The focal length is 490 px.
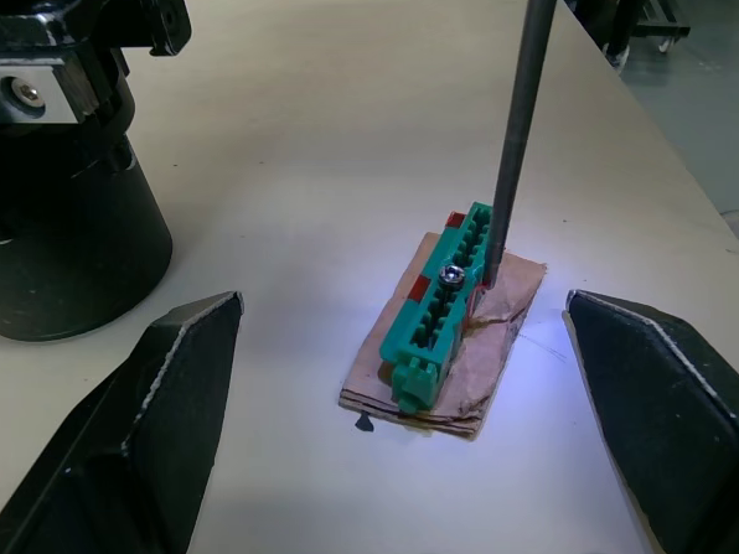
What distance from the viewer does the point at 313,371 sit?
0.10 m

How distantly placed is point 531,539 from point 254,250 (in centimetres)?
8.5

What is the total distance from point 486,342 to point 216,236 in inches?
2.87

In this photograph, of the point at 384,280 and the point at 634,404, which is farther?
the point at 384,280

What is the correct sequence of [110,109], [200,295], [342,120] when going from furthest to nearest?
1. [342,120]
2. [200,295]
3. [110,109]

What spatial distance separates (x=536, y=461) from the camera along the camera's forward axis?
8.4 centimetres

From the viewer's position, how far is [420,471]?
84 mm

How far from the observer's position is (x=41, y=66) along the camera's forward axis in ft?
0.21

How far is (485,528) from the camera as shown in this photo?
77 mm

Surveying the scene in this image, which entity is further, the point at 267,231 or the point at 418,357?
the point at 267,231

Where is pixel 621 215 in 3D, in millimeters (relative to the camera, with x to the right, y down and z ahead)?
(64, -16, 124)

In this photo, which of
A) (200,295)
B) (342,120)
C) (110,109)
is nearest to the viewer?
(110,109)

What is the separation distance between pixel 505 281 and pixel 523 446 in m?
0.04

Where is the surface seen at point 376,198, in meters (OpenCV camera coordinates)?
(0.002, -0.022, 0.134)

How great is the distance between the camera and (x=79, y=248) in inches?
3.77

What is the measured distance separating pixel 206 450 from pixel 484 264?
0.06 metres

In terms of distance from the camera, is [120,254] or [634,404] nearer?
[634,404]

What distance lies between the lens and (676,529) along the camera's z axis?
0.07 meters

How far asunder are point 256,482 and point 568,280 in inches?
3.07

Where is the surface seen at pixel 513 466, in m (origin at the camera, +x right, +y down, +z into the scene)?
(0.025, 0.033, 0.084)

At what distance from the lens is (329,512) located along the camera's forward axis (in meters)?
0.08

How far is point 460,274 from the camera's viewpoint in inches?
3.76

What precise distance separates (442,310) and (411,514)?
0.123ft
